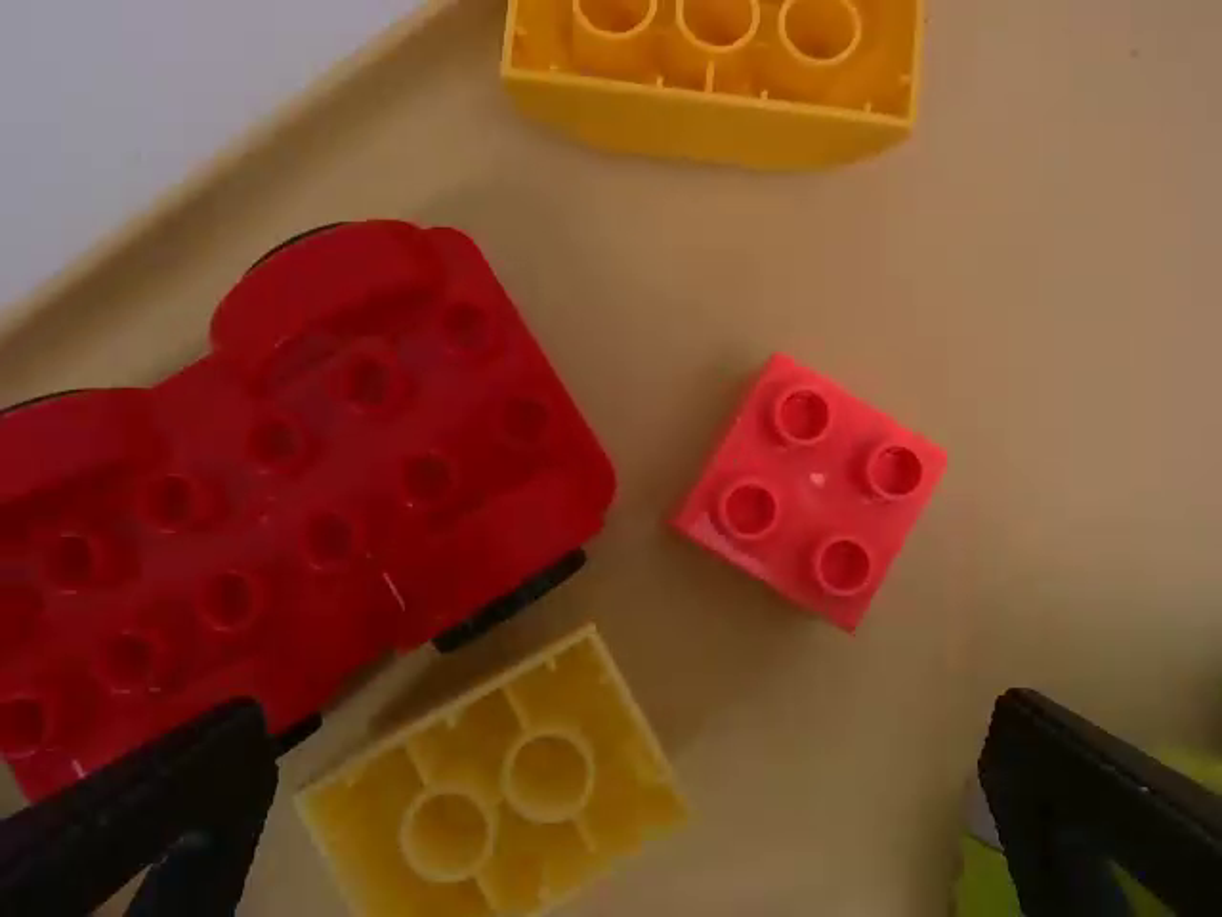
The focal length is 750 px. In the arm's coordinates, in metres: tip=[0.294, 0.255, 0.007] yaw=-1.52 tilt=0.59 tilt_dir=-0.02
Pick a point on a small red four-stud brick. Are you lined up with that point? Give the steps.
Small red four-stud brick: pixel (812, 490)
Spot straight below the gripper: (626, 713)
Error right in the image ~ 0.029 m
Error up in the image ~ 0.034 m
Image right, in the arm's axes = (cos(yaw), sin(yaw)) = (cos(-1.52), sin(-1.52)) = (0.051, -0.999)
Image up, in the arm's axes = (-sin(yaw), cos(yaw)) = (0.999, 0.051)
Move = error right * image right + error up * image up = 0.029 * (0.051, -0.999) + 0.034 * (0.999, 0.051) = (0.035, -0.027) m
Target = tip + move = (0.294, 0.255) + (0.035, -0.027) = (0.329, 0.228) m
Length of the move = sqrt(0.035**2 + (-0.027)**2) = 0.044 m
Lined up (within 0.02 m)? 0.044 >= 0.02, so no
